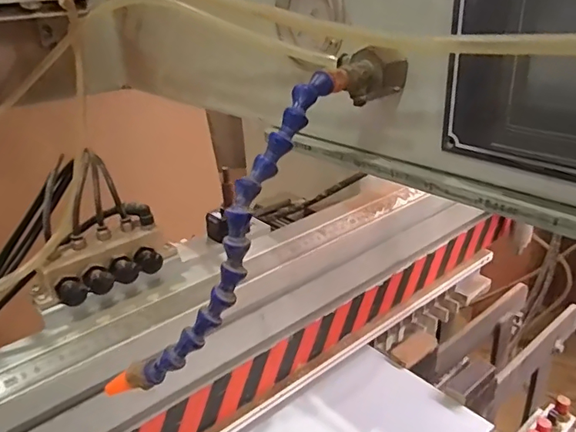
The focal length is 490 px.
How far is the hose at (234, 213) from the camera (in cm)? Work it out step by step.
Opposite edges: (341, 74), (142, 389)
True size: about 22.4 cm
Size in the image = sqrt((341 - 142)^2 + (389 - 74)^2) = 373 px
Distance = focal length * true size / size in the image = 490 * 22.4 / 373 = 29.4 cm
